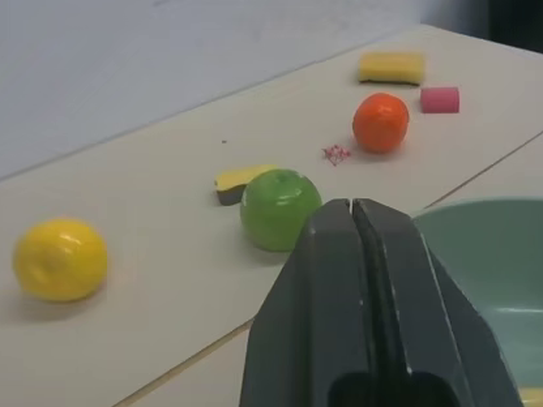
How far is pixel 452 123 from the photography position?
609 millimetres

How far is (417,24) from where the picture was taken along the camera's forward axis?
2.863 feet

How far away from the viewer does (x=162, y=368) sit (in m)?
0.356

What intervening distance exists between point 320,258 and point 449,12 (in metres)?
0.951

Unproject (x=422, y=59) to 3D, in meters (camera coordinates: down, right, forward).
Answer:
(-0.209, 0.218, 0.725)

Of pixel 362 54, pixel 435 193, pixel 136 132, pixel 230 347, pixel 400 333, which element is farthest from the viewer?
pixel 362 54

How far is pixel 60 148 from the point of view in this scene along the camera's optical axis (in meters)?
0.648

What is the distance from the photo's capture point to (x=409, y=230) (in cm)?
7.6

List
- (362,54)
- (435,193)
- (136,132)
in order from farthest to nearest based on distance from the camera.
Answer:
1. (362,54)
2. (136,132)
3. (435,193)

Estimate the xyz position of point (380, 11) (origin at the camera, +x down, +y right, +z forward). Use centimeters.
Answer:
(-31.4, 17.7, 81.8)

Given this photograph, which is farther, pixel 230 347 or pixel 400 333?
pixel 230 347

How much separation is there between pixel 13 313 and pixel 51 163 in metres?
0.251

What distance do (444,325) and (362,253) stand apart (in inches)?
0.61

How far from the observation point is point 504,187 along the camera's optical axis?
0.496 metres

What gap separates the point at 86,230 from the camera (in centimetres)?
40.7

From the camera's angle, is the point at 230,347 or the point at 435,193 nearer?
the point at 230,347

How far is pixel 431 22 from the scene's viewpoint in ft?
2.908

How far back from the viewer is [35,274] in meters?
0.386

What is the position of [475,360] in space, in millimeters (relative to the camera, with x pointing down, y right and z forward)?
(18, 24, 59)

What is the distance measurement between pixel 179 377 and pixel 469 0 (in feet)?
2.798

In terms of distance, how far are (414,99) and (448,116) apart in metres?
0.064

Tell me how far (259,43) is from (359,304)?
28.11 inches

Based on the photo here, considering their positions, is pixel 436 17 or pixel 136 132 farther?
pixel 436 17
